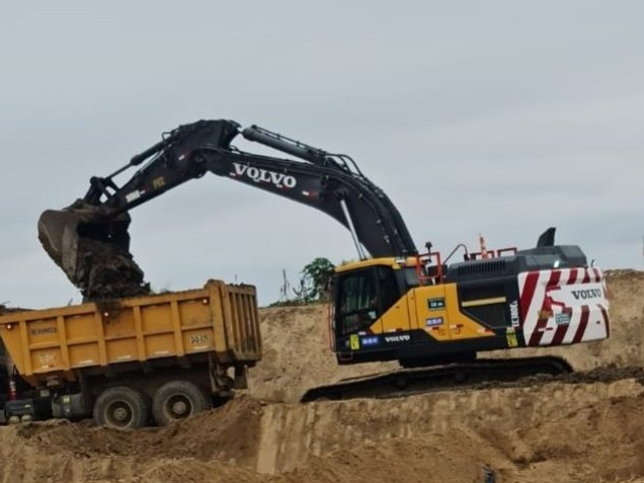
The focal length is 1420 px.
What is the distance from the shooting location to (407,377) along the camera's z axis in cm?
2346

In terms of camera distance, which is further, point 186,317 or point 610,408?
point 186,317

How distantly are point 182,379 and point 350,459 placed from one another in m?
7.57

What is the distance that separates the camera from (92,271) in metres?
23.8

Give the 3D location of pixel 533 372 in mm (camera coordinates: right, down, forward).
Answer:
(3506, 2170, 23577)

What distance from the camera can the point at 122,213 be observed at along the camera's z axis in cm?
2481

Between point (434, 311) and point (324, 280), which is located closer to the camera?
point (434, 311)

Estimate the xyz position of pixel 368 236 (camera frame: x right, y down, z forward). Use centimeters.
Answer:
(79, -9, 2423)

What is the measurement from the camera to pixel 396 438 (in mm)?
18186

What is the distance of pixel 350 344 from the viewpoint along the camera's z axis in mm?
23389

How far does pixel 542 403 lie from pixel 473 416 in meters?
1.08

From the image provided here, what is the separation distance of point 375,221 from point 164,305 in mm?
3852

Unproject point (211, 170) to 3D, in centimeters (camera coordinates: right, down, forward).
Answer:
(-196, -125, 2499)

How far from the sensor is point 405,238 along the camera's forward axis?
24143 millimetres

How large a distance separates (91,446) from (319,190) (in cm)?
608

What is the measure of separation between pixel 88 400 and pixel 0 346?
2.44 m

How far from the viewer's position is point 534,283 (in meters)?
22.2

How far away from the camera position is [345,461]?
16787mm

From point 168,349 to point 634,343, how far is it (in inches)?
529

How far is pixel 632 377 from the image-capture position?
22609mm

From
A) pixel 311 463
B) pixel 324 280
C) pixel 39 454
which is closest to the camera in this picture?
pixel 311 463

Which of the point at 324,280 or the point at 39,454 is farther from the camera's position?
the point at 324,280

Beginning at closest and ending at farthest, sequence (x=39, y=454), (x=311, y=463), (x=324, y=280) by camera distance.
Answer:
(x=311, y=463)
(x=39, y=454)
(x=324, y=280)
